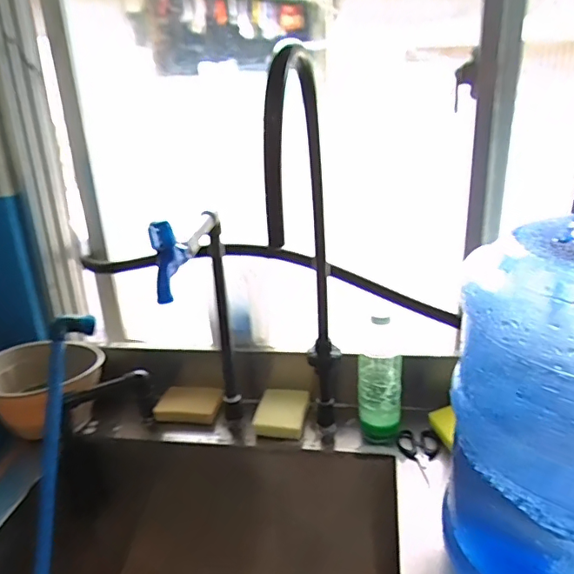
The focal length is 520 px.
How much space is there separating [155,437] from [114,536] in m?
0.223

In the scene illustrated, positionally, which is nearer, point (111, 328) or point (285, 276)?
point (285, 276)

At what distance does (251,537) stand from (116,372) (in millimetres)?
378

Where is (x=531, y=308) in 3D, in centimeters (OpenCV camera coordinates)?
(18.4, 1.6, 38.9)

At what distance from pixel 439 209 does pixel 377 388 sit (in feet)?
1.435

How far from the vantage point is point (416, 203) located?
1077 mm

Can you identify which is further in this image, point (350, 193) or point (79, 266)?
point (350, 193)

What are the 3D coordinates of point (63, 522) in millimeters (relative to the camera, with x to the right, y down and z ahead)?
(-383, 403, 885)

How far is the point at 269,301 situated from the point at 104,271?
0.314 m

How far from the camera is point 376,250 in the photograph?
1.262 meters

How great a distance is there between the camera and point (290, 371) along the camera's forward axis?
35.03 inches

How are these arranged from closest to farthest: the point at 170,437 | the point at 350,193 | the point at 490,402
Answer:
1. the point at 490,402
2. the point at 170,437
3. the point at 350,193

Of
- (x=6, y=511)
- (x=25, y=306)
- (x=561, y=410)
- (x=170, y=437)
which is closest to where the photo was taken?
(x=561, y=410)

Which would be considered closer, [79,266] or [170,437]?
[170,437]

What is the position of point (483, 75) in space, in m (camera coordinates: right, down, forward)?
(0.293, -0.315, 0.770)

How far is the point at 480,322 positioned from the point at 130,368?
661 millimetres

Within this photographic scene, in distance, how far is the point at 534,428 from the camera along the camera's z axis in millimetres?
414

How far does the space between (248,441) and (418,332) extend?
32.5cm

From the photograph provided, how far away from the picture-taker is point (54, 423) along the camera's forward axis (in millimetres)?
762

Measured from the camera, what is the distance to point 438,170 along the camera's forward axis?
948 mm

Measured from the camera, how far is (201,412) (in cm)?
83.4

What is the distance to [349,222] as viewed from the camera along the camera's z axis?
1.283 meters

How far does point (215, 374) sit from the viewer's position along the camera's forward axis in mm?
890
